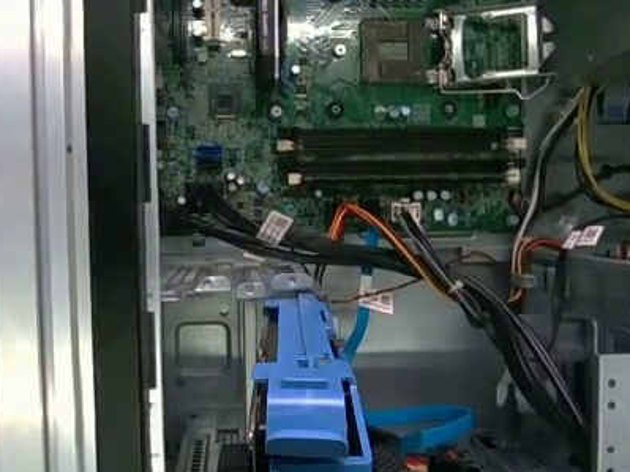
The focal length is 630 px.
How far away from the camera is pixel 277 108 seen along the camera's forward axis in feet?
1.312

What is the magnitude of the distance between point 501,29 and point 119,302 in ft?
1.020

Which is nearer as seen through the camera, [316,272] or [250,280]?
[250,280]

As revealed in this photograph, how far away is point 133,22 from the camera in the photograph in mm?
241

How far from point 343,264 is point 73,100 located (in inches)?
8.26

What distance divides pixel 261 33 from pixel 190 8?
0.272 feet

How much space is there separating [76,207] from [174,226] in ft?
0.246

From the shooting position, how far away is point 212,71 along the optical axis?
396 millimetres

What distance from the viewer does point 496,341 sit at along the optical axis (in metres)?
0.358

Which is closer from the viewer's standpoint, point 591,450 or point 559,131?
point 591,450

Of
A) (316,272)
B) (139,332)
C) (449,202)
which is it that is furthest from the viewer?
(449,202)

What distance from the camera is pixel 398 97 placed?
1.356 feet

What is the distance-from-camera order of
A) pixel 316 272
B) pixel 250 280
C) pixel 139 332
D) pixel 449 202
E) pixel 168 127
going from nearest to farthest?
pixel 139 332 → pixel 250 280 → pixel 316 272 → pixel 168 127 → pixel 449 202

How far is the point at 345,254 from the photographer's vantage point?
35.2 centimetres

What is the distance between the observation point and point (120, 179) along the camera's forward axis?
0.241 metres

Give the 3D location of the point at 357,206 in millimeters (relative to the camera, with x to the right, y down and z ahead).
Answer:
(26, -19, 403)

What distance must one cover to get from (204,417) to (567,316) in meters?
0.238

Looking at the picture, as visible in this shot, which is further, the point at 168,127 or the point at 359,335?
the point at 168,127

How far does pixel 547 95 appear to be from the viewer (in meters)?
0.437

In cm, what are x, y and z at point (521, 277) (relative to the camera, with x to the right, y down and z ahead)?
(12.8, 2.6, 40.0)

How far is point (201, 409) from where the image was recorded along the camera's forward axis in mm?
418

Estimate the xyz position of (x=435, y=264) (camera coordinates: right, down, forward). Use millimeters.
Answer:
(68, 16, 366)

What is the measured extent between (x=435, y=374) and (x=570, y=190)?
0.157m
